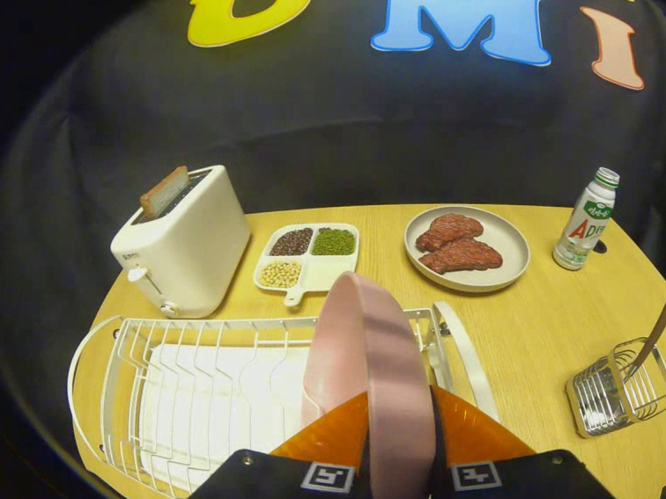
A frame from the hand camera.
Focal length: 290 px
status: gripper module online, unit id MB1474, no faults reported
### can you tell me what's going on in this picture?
a gripper with orange fingers is holding a pink dish over a white dish rack on a wooden table, with a toaster, a divided tray of beans, a plate of meat, a bottle and a wire basket around it.

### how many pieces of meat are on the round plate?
two

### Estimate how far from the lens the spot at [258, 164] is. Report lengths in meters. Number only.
0.597

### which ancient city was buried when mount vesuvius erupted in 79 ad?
pompeii

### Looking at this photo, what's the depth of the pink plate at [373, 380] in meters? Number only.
0.089

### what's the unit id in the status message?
MB1474

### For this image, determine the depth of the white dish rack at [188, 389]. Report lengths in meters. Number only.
0.290

